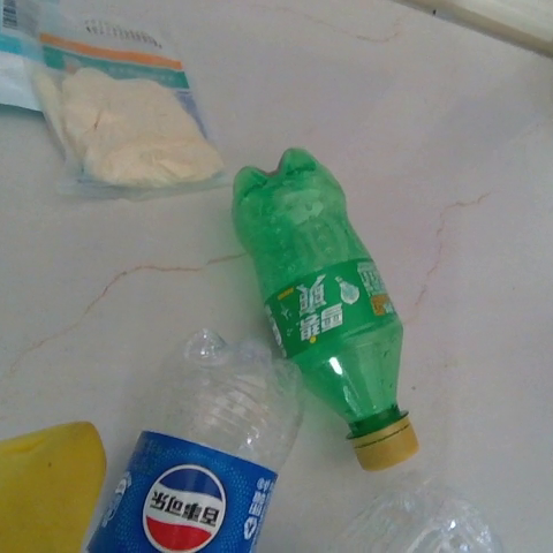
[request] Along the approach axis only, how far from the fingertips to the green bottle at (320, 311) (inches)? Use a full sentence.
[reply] Depth-wise, along the approach, the green bottle at (320, 311) lies in front of the fingers by 4.2 inches.
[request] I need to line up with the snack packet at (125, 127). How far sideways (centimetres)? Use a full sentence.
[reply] Lining my fingers up with the snack packet at (125, 127) takes a sideways move of 10.8 centimetres left.
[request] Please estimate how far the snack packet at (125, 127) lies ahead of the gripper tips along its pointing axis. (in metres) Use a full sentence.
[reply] Ignoring sideways offset, the snack packet at (125, 127) is ahead of the fingertips along the approach axis by 0.181 metres.
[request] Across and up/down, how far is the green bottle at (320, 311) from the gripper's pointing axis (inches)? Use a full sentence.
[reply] The alignment correction needed for the green bottle at (320, 311) in gripper coordinates is 0.1 inches left and 1.2 inches down.
